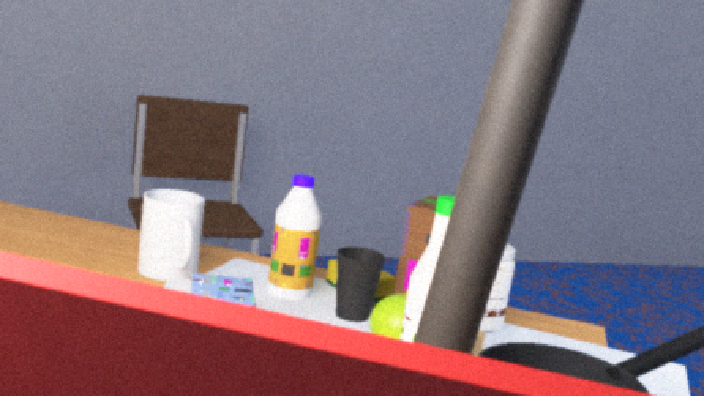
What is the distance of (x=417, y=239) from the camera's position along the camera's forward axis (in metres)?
1.16

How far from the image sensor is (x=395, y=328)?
3.291 feet

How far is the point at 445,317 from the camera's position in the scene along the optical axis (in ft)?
2.17

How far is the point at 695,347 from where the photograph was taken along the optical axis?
0.91m

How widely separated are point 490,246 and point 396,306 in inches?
15.31

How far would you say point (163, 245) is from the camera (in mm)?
1185

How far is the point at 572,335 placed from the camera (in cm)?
120.9

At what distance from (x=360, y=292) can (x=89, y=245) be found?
0.46 metres

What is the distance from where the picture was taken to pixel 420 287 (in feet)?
2.93

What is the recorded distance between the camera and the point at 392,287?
4.061 ft

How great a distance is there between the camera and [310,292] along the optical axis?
120.9 centimetres

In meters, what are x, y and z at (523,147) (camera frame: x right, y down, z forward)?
(0.127, -0.037, 0.617)

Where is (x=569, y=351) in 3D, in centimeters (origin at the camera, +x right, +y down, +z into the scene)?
(23.3, 16.4, 88.4)

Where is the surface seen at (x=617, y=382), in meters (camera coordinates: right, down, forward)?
(0.275, 0.191, 0.850)
